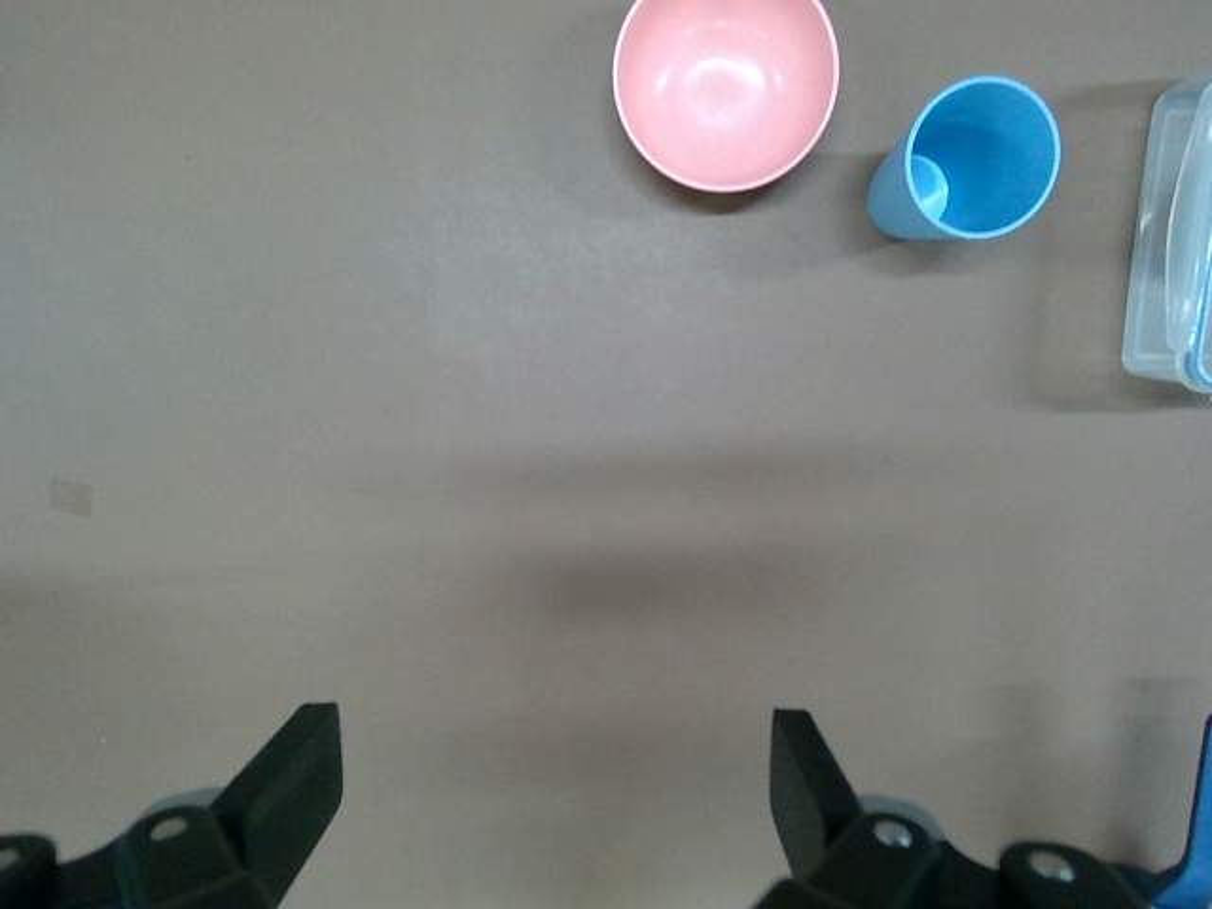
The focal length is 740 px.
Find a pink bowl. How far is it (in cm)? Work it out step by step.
Position in the image: (726, 84)
Edges: (614, 95), (836, 95)
Apparent size = 836 - 614 = 222 px
Actual size ≈ 13.5 cm
Distance = focal length · actual size / apparent size = 740 · 13.5 / 222 = 45.0 cm
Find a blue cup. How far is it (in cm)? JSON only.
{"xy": [970, 175], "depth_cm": 46.7}
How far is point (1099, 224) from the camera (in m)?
0.503
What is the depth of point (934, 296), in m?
0.511
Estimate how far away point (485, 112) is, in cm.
49.7
